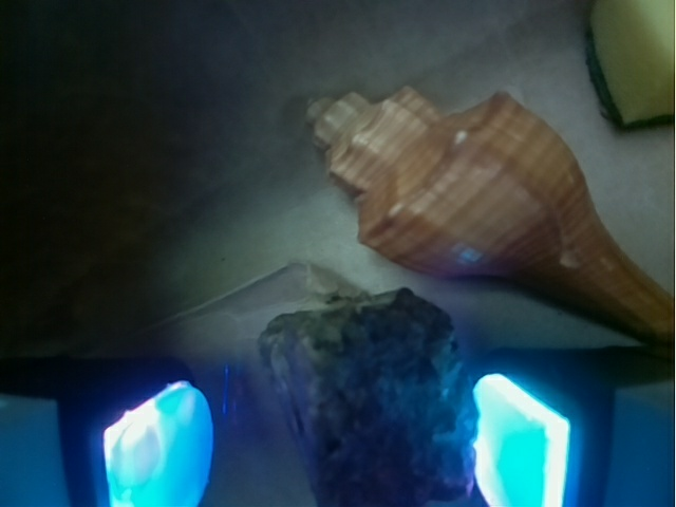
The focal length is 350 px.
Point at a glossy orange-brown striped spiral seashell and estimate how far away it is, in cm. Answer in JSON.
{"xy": [474, 211], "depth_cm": 4.7}
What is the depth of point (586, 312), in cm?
6.1
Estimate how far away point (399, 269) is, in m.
0.070
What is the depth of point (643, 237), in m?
0.061
